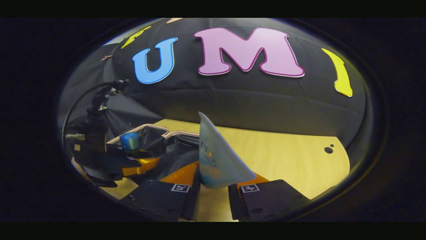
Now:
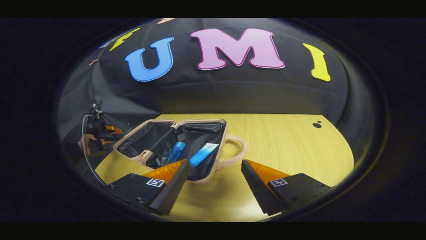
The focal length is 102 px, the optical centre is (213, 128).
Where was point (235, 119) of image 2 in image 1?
[237, 135]
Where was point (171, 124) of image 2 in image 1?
[163, 133]
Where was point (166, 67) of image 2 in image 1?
[167, 70]
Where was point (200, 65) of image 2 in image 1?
[201, 69]
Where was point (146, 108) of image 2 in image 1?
[149, 111]
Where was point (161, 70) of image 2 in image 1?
[162, 73]
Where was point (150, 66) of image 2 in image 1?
[153, 68]
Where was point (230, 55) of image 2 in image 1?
[236, 58]
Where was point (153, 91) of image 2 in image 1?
[155, 94]
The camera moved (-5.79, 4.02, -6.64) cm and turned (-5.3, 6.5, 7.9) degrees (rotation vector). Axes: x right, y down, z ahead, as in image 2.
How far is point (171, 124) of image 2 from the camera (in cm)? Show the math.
Match in image 1: (163, 133)
Lens distortion: too large to triangulate
Depth by eye ≈ 45.3 cm
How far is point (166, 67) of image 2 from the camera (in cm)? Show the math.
Match in image 1: (167, 70)
Lens distortion: too large to triangulate
Depth by eye ≈ 35.8 cm
